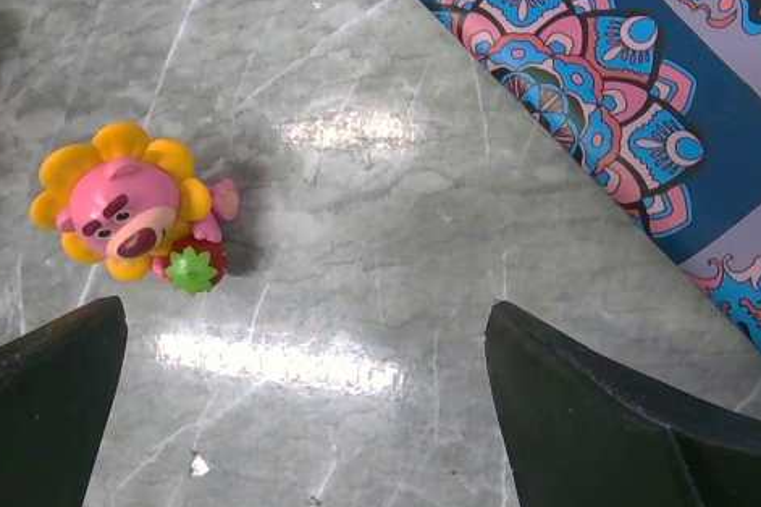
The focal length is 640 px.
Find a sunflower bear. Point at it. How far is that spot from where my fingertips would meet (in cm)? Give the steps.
Where the fingertips would meet: at (299, 316), depth ~ 14.9 cm
Sunflower bear: at (125, 199), depth ~ 19.8 cm
Forward = object depth - fingertip depth = 19.8 - 14.9 = 4.9 cm
Right of the fingertips ~ -5.6 cm
Down from the fingertips ~ -3.0 cm
Total distance = sqrt(forward**2 + right**2 + down**2) = sqrt(4.9**2 + (-5.6)**2 + (-3.0)**2) = 8.0 cm
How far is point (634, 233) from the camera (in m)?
0.194
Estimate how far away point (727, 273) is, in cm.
17.3
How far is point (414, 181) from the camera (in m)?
0.218
